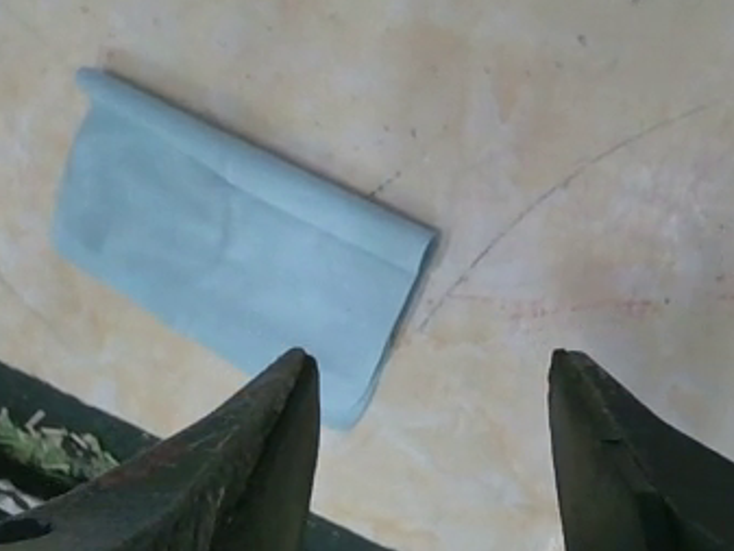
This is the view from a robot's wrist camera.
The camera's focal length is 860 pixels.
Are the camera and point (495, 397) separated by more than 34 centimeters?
no
